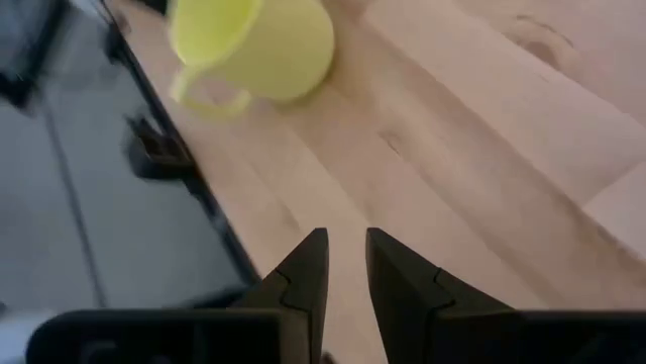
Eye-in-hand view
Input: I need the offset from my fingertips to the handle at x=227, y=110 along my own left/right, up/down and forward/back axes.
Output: 9.8 cm left, 1.3 cm up and 21.2 cm forward, relative to the hand.
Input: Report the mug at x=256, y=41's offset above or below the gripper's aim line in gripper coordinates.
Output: The up/down offset of the mug at x=256, y=41 from the tool axis, in the gripper's own frame, is 6.7 cm up.
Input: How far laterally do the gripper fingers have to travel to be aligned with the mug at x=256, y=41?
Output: 4.8 cm left, roughly.
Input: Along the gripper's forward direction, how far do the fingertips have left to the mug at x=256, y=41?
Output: 11.0 cm or so.
